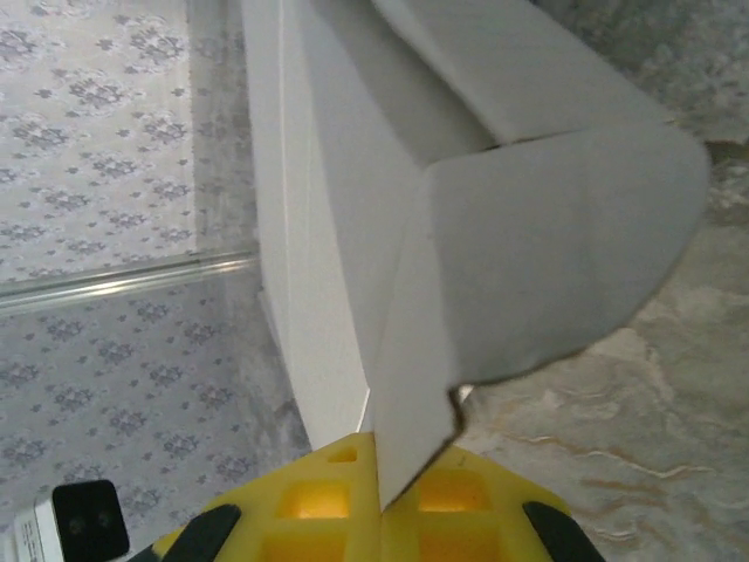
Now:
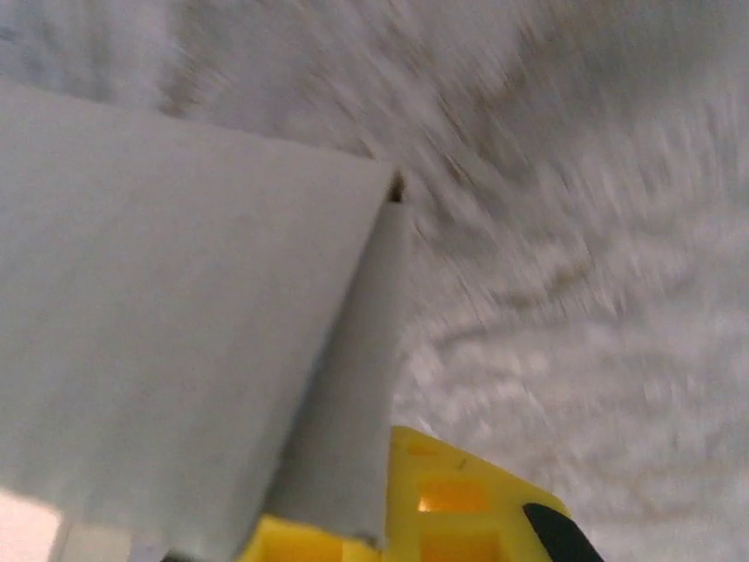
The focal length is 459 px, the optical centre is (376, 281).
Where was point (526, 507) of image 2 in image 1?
on the gripper
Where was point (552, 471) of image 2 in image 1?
[647, 515]
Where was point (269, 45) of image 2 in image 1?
out of view
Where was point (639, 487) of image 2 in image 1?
out of view
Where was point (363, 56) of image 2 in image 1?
out of view
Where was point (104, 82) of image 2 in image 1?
out of view
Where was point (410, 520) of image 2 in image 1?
on the gripper
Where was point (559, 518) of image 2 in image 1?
on the gripper
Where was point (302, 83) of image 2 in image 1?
out of view
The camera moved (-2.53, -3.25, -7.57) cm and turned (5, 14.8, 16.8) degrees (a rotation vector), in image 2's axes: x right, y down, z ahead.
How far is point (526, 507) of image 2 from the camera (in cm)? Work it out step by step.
In image 1: it moves with the camera, so can't triangulate
Depth by eye ≈ 6.2 cm
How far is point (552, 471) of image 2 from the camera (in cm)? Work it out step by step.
In image 1: (647, 515)
Lens distortion: small
Without the rotation = (647, 515) rotated by (-5, -14.8, -16.8) degrees = (568, 468)
Shift in x = 568 − 552 = 16 px
Pixels from centre = 568 − 376 = 192 px
Depth = (focal length × move right − pixels from centre × move ahead) / shift = (459 × (-2.53) − 192 × (-7.57)) / 16 = (-1161.27 − (-1453.44)) / 16 = 292.17 / 16 = 18.3 cm
